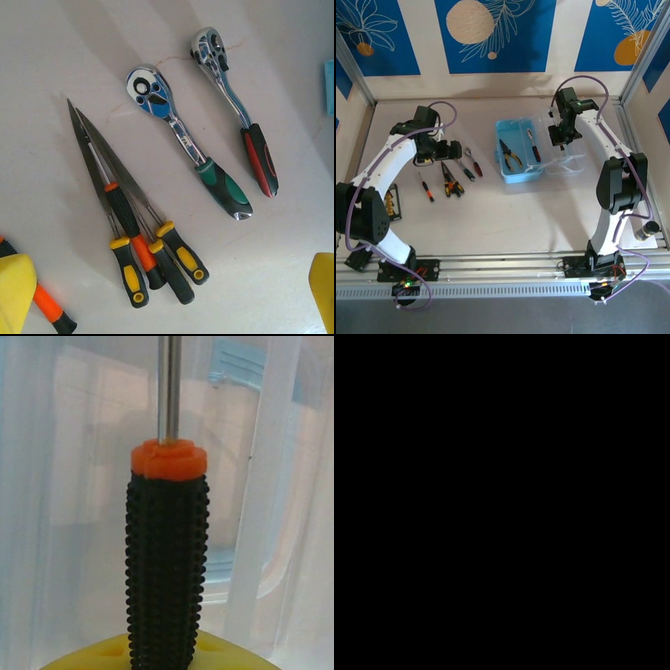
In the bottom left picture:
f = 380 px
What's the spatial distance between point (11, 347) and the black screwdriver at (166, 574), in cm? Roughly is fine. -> around 18 cm
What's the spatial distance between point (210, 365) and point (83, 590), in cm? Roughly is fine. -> around 14 cm
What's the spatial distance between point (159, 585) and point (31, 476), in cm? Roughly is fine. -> around 16 cm
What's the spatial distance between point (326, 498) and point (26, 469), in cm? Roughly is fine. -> around 17 cm
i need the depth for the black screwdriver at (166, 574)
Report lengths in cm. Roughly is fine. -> around 7 cm
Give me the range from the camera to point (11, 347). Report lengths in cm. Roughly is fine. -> around 20 cm
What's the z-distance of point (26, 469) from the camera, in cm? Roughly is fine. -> around 20 cm
